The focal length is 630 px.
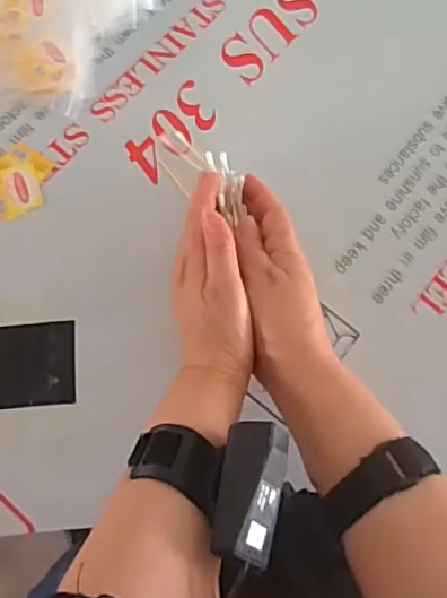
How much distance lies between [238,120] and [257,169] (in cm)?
4.9

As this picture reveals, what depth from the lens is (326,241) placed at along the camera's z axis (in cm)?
52.5

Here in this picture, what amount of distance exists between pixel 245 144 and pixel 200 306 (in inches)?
6.81

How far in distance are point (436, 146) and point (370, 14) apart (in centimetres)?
14.0

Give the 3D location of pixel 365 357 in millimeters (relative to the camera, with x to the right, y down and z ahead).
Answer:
(108, 41, 510)

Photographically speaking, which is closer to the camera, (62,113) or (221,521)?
(221,521)

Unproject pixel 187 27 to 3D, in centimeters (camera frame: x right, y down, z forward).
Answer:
(-3.2, -24.8, 54.3)

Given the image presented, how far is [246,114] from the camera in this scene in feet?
1.762

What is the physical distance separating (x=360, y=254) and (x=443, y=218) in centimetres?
7.9

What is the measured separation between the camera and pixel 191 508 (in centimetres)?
37.3

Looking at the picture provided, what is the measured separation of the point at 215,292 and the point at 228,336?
3.0 cm

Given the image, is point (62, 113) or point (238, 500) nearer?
point (238, 500)

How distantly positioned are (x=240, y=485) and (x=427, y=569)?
0.104m

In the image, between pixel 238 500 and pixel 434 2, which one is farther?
pixel 434 2

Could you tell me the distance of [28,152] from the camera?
1.676 feet

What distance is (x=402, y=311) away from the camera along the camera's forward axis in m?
0.523

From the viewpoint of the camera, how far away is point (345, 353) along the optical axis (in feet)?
1.673

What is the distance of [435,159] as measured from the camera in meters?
0.546

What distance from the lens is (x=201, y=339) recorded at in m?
0.428

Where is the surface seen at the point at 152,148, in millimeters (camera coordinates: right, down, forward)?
(-60, -129, 523)

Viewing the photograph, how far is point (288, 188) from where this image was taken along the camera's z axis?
0.528 meters
